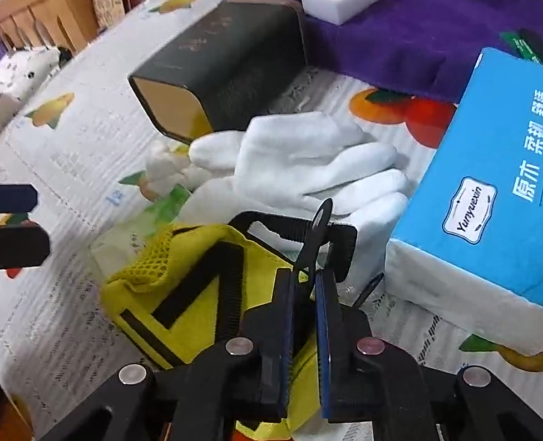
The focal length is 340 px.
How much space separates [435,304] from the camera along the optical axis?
0.14m

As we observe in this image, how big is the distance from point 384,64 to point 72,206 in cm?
26.5

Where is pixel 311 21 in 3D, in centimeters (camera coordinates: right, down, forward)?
(2.9, -15.7, 23.8)

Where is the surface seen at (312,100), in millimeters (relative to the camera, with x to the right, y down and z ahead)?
(30, -90, 246)

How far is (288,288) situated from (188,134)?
165mm

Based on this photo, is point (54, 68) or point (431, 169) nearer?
point (431, 169)

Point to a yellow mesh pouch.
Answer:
[187,286]

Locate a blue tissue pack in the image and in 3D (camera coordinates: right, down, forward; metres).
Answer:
(521, 192), at (0.099, -0.009, 0.110)

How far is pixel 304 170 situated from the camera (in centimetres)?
18.5

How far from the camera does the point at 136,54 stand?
0.36 meters

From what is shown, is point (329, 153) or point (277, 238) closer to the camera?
point (277, 238)

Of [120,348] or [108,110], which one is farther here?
[108,110]

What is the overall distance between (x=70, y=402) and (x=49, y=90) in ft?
1.30

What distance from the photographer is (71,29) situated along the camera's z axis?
0.78 m

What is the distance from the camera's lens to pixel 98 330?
0.604 feet

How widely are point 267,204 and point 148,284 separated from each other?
0.244 feet

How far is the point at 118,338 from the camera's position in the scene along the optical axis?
0.18m

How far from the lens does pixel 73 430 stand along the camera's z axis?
0.05 m

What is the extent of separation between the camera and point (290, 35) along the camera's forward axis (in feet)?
0.74
